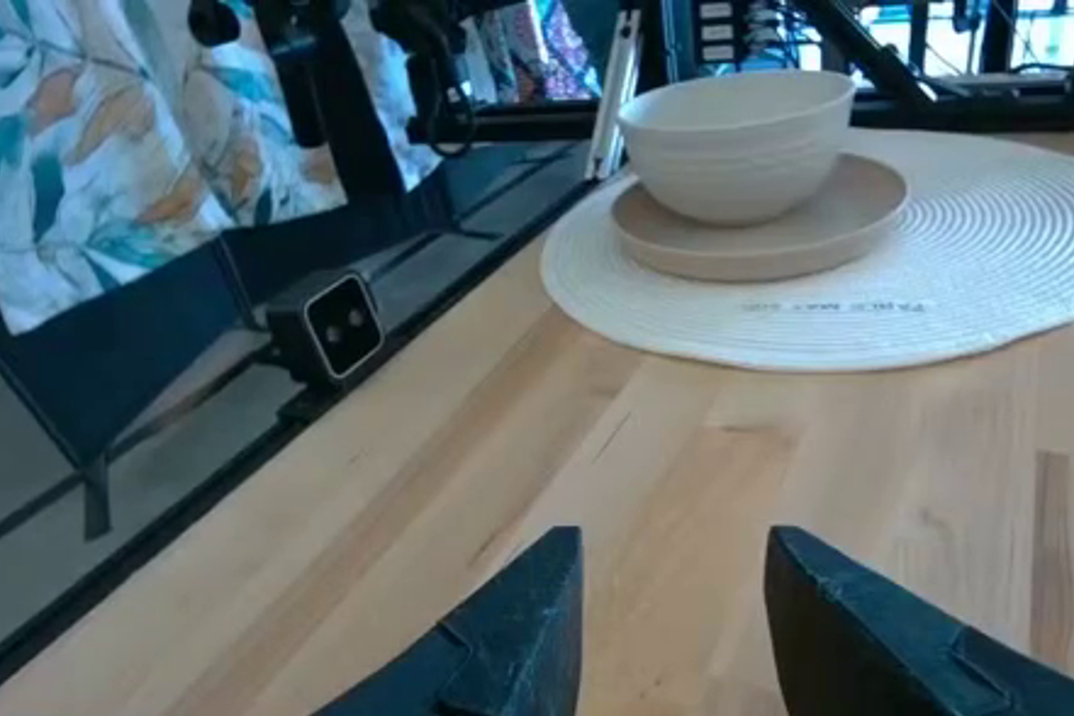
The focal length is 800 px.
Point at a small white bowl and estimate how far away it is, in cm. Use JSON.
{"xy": [731, 135], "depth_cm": 43.2}
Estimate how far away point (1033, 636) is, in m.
0.230
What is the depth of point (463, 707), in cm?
6.1
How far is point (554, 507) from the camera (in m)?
0.311
